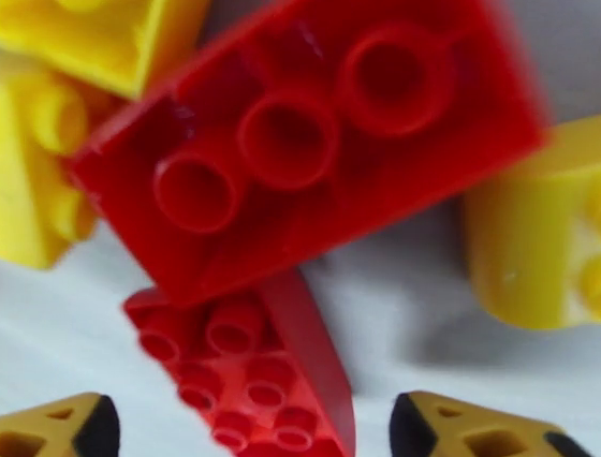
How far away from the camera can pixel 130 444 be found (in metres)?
0.155

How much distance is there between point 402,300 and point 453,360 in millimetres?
24

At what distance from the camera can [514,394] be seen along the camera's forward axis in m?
0.106

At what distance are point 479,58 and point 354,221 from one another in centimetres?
2.6

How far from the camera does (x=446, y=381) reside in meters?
0.106

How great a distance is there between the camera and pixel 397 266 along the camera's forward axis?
0.090 meters

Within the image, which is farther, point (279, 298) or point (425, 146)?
point (279, 298)

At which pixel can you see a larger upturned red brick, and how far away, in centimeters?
(309, 100), 5.2 centimeters

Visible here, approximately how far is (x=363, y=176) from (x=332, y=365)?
0.054 m

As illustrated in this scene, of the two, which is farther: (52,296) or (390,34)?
(52,296)

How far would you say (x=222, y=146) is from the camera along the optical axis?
5.9 cm

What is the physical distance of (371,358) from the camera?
10.5cm

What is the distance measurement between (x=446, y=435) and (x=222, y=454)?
0.097 meters

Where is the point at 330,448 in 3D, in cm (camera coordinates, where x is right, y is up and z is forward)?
(0.8, -5.2, 9.7)

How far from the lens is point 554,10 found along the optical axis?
0.193ft

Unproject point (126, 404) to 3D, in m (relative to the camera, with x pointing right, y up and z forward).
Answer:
(-0.058, -0.061, 0.138)

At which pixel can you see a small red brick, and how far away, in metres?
(260, 380), 0.080 metres

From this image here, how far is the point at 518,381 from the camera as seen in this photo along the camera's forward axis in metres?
0.103
